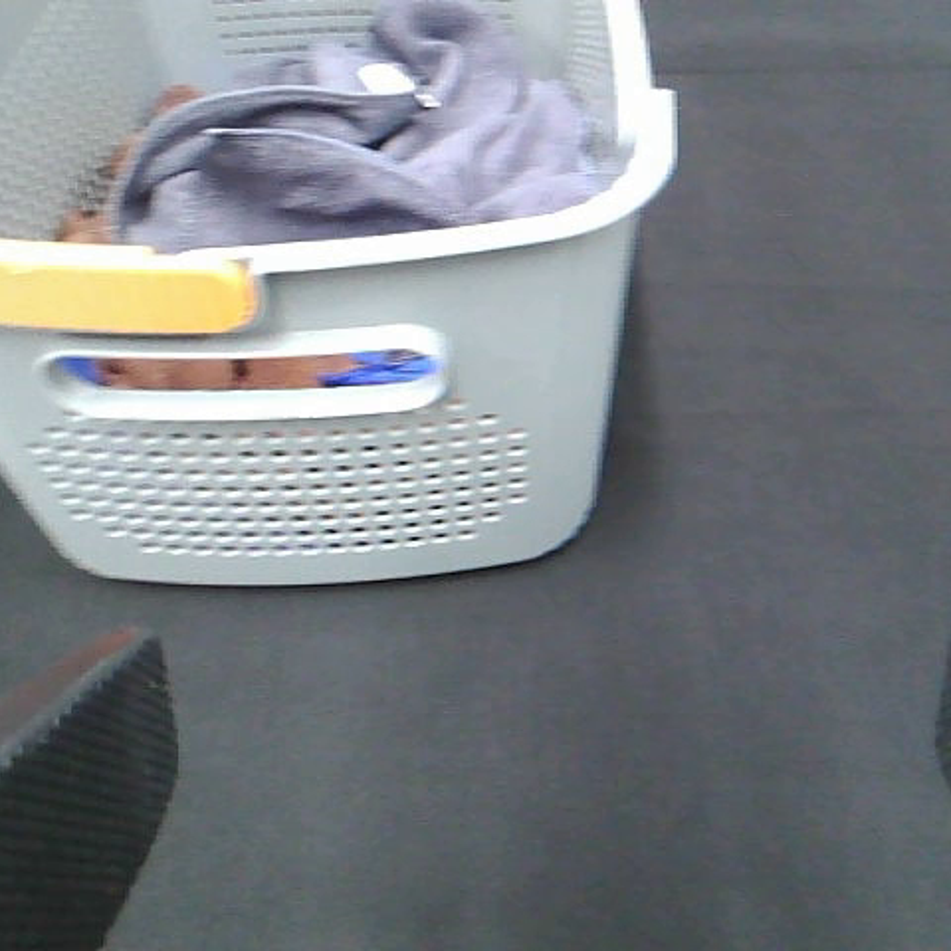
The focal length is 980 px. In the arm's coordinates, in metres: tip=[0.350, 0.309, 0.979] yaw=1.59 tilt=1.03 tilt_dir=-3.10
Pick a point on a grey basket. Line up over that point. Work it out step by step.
Grey basket: pixel (319, 478)
Spot straight below the gripper: below the picture
Gap right in the picture ≈ -0.082 m
Gap up in the picture ≈ 0.151 m
Picture right, in the arm's axes = (cos(yaw), sin(yaw)) = (cos(1.59), sin(1.59)) = (-0.019, 1.000)
Picture up, in the arm's axes = (-sin(yaw), cos(yaw)) = (-1.000, -0.019)
Move = gap right × picture right + gap up × picture up = -0.082 × (-0.019, 1.000) + 0.151 × (-1.000, -0.019) = (-0.149, -0.085) m
Target = tip + move = (0.350, 0.309) + (-0.149, -0.085) = (0.201, 0.224) m
Distance to move = √((-0.149)² + (-0.085)²) = 0.172 m
Lined up already (within 0.02 m)? 0.172 ≥ 0.02, so no
